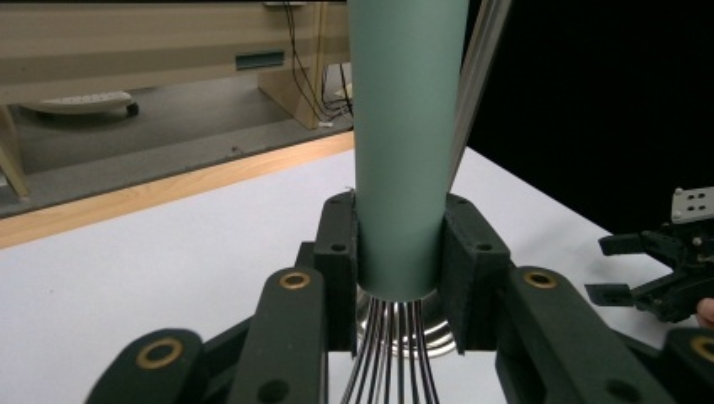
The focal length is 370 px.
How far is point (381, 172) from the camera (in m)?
0.083
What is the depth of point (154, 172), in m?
1.463
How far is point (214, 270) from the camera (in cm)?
37.3
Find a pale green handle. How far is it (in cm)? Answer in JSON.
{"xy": [404, 31], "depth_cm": 7.0}
